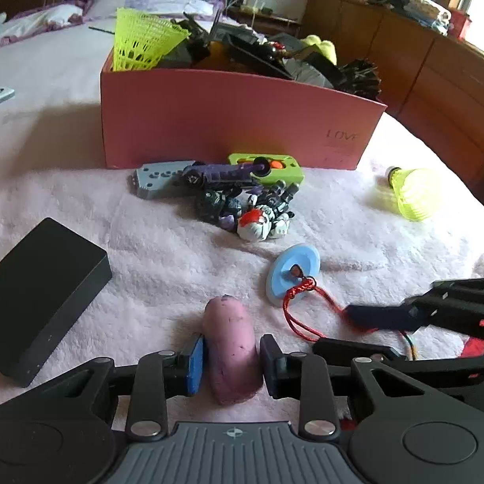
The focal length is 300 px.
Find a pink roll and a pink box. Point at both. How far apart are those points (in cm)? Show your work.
Pink roll: pixel (232, 352), depth ≈ 13.2 cm
Pink box: pixel (228, 119), depth ≈ 23.1 cm
Difference across the image ≈ 16.8 cm
Depth difference = 23.1 − 13.2 = 9.9 cm
Total distance = √(difference across the image² + depth difference²) = √(16.8² + 9.9²) = 19.5 cm
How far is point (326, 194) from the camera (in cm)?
27.1
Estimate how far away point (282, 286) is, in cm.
19.1
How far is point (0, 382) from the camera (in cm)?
11.9
